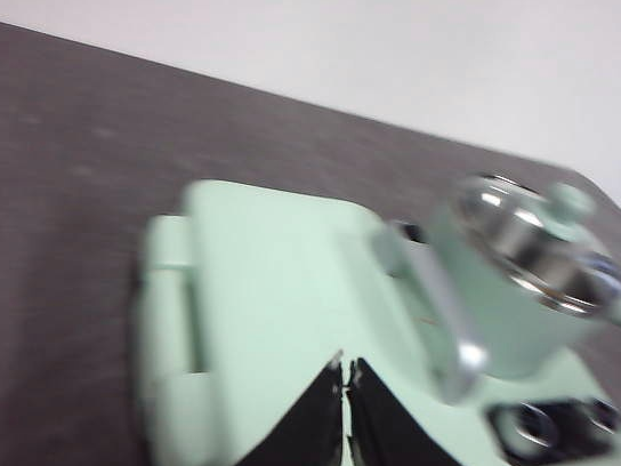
Relative to the jaws, the side-to-side position of the lid is 14 cm to the right.
Projected onto the approach axis, the distance from the fingertips to the lid comes to 26 cm.
